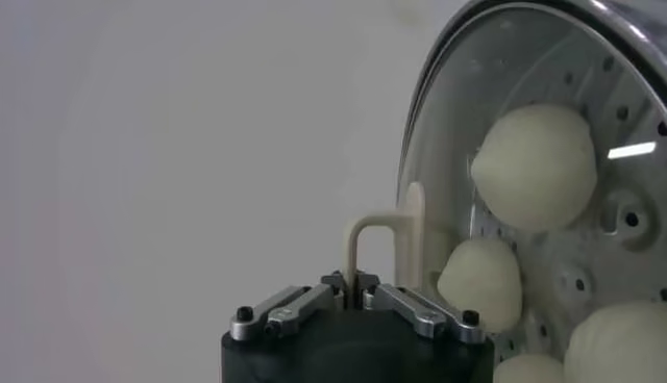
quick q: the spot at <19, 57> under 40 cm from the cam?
No

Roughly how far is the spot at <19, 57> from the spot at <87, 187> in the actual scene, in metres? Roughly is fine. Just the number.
0.22

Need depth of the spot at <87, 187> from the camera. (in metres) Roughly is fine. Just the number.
0.52

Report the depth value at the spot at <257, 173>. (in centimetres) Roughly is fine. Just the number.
54

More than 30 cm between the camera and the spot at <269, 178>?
Yes

